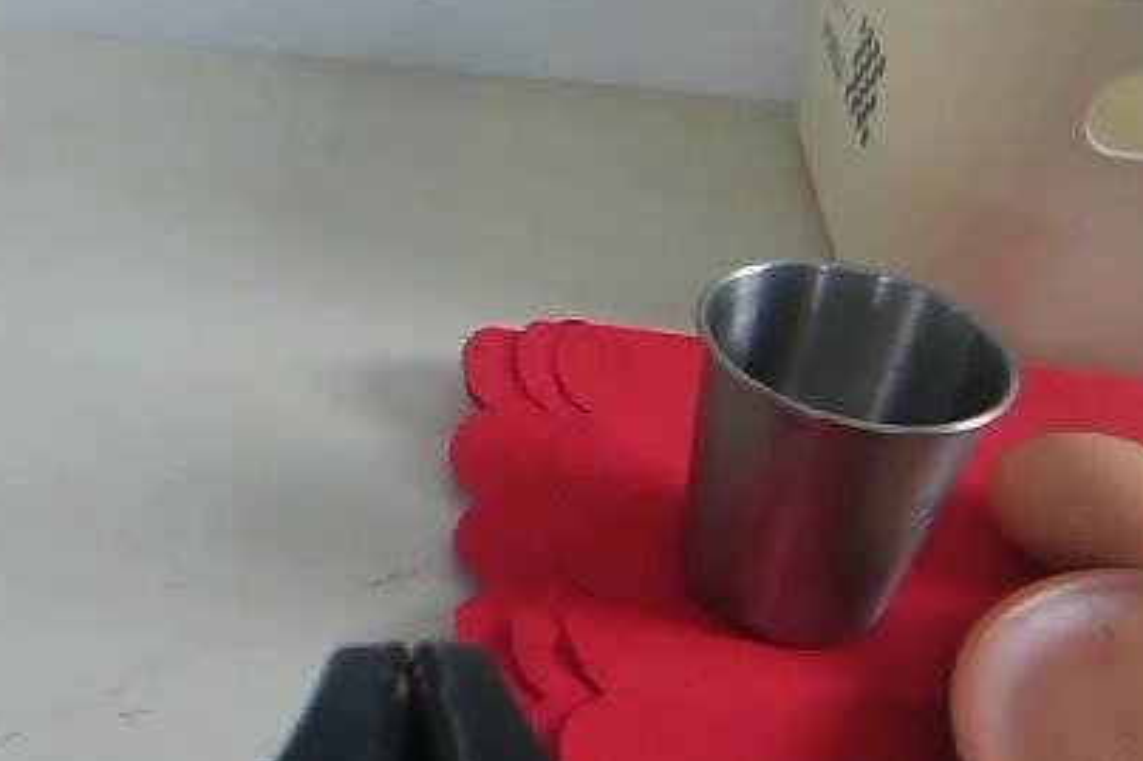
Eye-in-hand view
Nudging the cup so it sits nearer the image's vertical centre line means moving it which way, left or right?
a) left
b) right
a
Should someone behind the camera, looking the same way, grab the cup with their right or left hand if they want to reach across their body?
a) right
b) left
b
